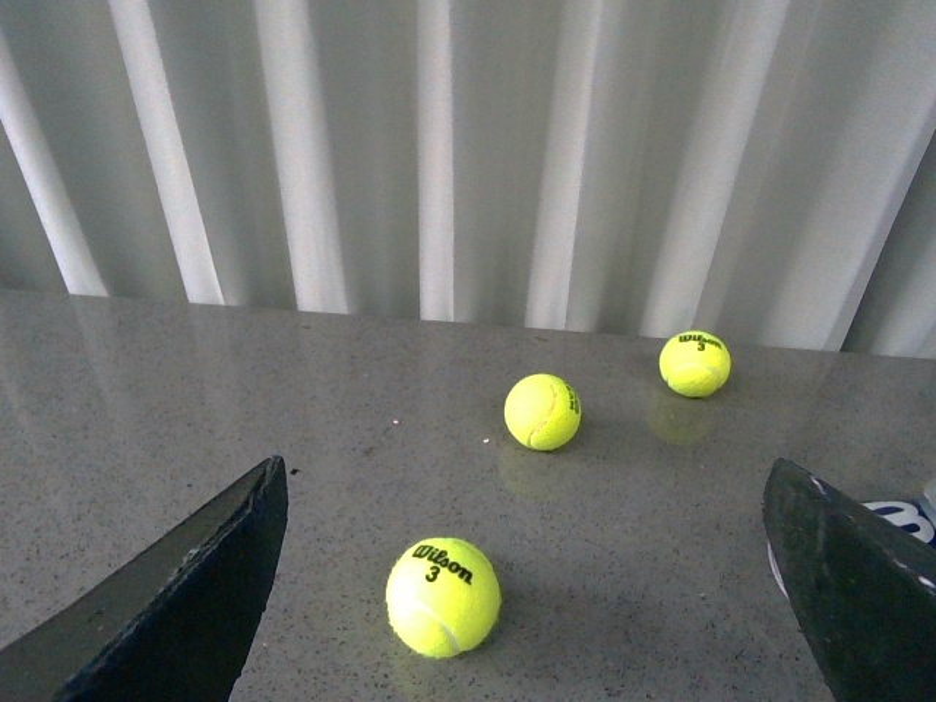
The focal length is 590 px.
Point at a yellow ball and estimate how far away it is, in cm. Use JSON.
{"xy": [443, 591], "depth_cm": 32.2}
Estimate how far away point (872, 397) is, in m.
0.633
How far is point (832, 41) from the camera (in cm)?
54.0
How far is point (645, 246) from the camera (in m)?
0.658
